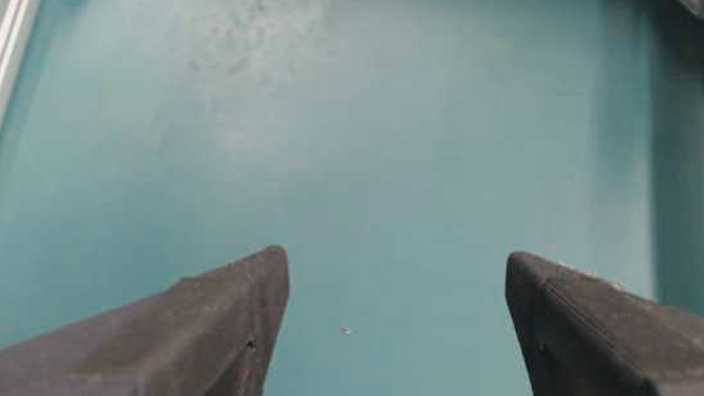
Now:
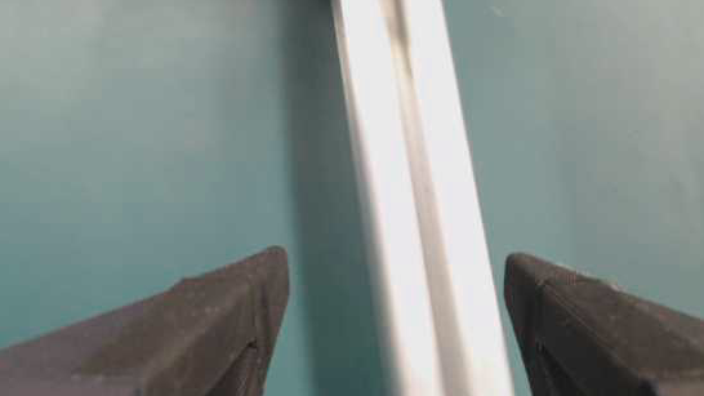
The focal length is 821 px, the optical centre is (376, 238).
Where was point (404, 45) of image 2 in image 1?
out of view
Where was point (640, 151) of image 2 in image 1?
out of view
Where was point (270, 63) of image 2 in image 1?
[646, 149]
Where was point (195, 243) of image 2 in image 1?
hidden
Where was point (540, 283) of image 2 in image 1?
on the gripper
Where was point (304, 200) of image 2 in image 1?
[671, 291]
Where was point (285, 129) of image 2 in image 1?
[657, 217]
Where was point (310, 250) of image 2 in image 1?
hidden
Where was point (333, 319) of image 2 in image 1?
out of view
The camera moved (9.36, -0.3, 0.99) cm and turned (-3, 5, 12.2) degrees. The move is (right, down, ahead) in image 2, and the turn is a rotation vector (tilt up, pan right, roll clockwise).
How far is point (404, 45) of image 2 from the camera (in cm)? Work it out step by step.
Same point in image 1: out of view, so can't triangulate
Estimated depth ~ 24.8 cm
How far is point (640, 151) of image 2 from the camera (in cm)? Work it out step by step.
Same point in image 1: out of view, so can't triangulate
Estimated depth ~ 27.7 cm
